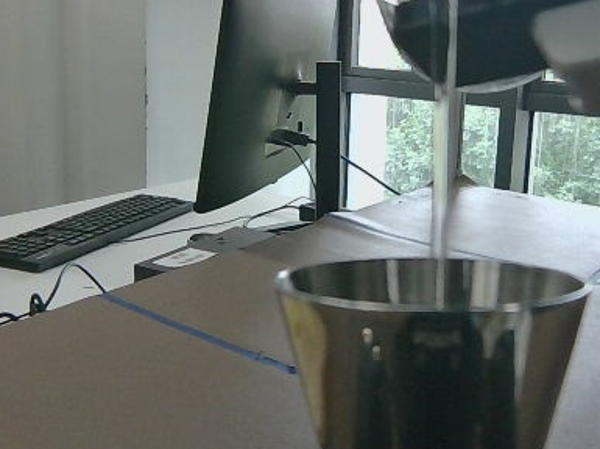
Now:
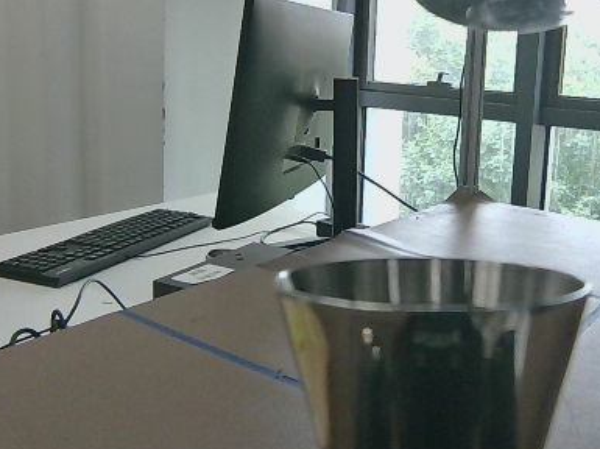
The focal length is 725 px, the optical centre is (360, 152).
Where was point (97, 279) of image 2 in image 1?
[78, 264]
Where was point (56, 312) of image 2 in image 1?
[36, 296]
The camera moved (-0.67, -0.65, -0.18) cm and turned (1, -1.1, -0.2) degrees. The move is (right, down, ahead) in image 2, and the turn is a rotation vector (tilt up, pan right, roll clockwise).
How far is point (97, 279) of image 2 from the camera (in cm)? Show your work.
Same point in image 1: (78, 264)
Lens distortion: small
Without the rotation = (78, 264) rotated by (-1, 1.1, 0.2) degrees = (93, 275)
Disparity in x = 93 - 97 = -4 px, too small to triangulate
Depth by eye ≈ 96.8 cm
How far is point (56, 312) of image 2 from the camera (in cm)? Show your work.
Same point in image 1: (36, 296)
Lens distortion: small
Without the rotation = (36, 296) rotated by (-1, 1.1, 0.2) degrees = (51, 307)
Disparity in x = 51 - 56 = -5 px, too small to triangulate
Depth by eye ≈ 85.6 cm
